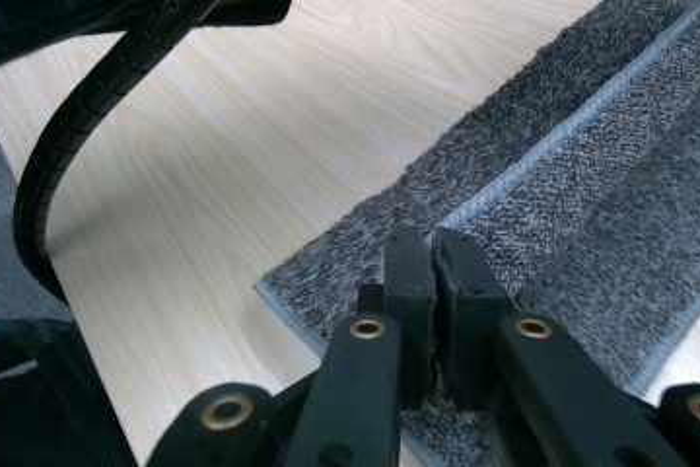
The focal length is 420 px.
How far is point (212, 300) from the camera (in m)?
0.186
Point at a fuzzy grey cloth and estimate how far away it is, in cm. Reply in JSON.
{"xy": [601, 174], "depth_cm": 17.0}
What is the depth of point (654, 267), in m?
0.175
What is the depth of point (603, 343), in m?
0.159
